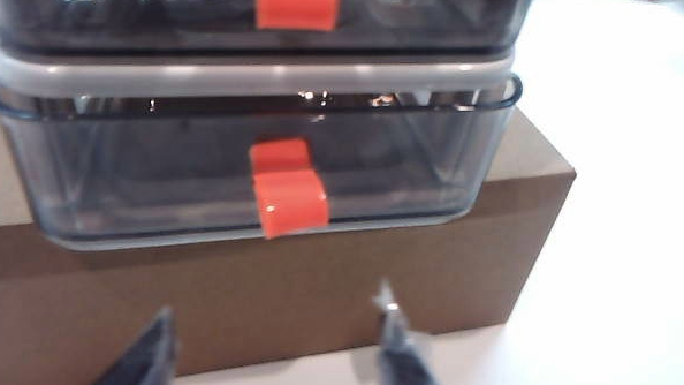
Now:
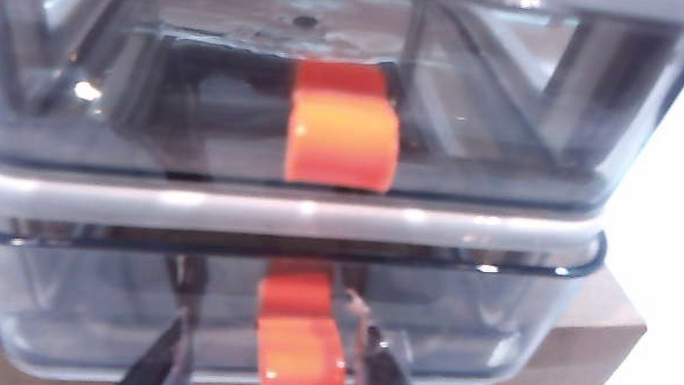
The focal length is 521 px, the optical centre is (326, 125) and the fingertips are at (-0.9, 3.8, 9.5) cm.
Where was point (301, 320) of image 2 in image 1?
[287, 172]
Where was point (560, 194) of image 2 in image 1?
[475, 39]
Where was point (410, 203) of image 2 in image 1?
[358, 59]
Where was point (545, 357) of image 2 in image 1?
[494, 207]
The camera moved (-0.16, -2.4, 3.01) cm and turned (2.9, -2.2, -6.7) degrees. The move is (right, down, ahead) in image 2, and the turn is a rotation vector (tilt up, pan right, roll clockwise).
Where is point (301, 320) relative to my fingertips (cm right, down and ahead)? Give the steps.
Match in image 1: (287, 172)
Lens distortion: small
Corrected for the turn = (287, 172) rotated by (-2.9, 2.2, 6.7) degrees = (300, 195)
Parallax in y = 195 - 320 = -125 px
Pixels from centre = 195 - 125 = 70 px
Depth = (focal length * move down - pixels from centre * move ahead) / parallax = (521 * (-2.4) - 70 * 3.01) / (-125) = (-1250.4 - 210.7) / (-125) = -1461.1 / (-125) = 11.7 cm
Right of the camera = (x - centre x) * depth / focal length = (301 - 326) * 11.7 / 521 = -0.6 cm
Down from the camera = (y - centre y) * depth / focal length = (320 - 125) * 11.7 / 521 = 4.4 cm
From the fingertips = (right, down, depth) - fingertips = (-0.6, 4.4, 11.7) - (-0.9, 3.8, 9.5) = (0.3, 0.6, 2.2) cm
Between the fingers? no
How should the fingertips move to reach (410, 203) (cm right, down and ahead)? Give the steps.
Match in image 1: (358, 59)
Lens distortion: small
Corrected for the turn = (358, 59) rotated by (-2.9, 2.2, 6.7) degrees = (384, 91)
Parallax in y = 91 - 203 = -112 px
Pixels from centre = 91 - 125 = -34 px
Depth = (focal length * move down - pixels from centre * move ahead) / parallax = (521 * (-2.4) - (-34) * 3.01) / (-112) = (-1250.4 - (-102.34)) / (-112) = -1148.06 / (-112) = 10.3 cm
Right of the camera = (x - centre x) * depth / focal length = (410 - 326) * 10.3 / 521 = 1.7 cm
Down from the camera = (y - centre y) * depth / focal length = (203 - 125) * 10.3 / 521 = 1.5 cm
From the fingertips = (right, down, depth) - fingertips = (1.7, 1.5, 10.3) - (-0.9, 3.8, 9.5) = (2.6, -2.3, 0.8) cm
Between the fingers? no
